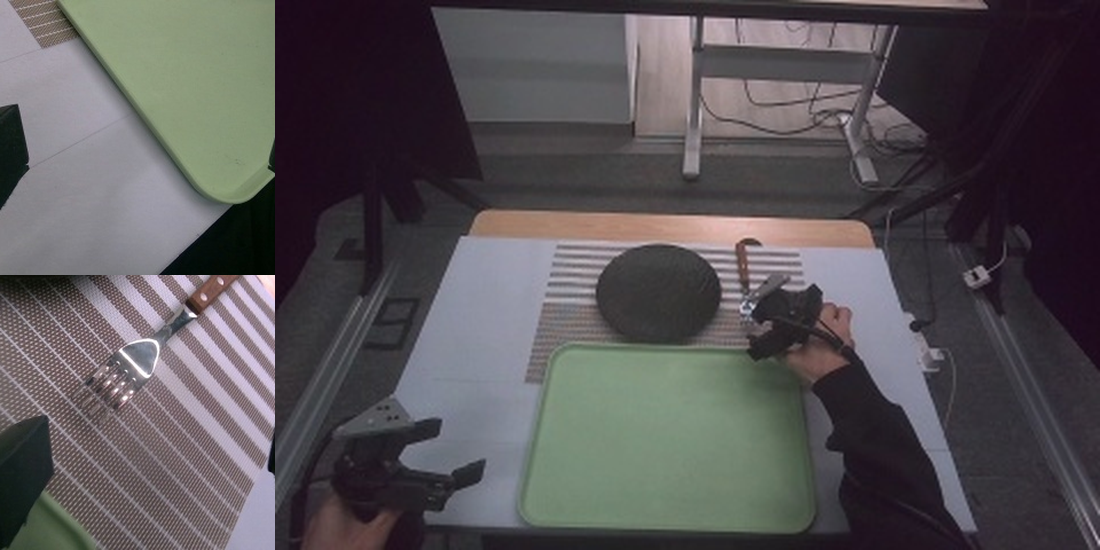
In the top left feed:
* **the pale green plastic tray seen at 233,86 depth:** 25.0 cm
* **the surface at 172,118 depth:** 21.4 cm
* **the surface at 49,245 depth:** 15.3 cm
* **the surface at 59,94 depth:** 20.1 cm
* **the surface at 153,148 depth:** 20.2 cm
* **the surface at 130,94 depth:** 20.7 cm
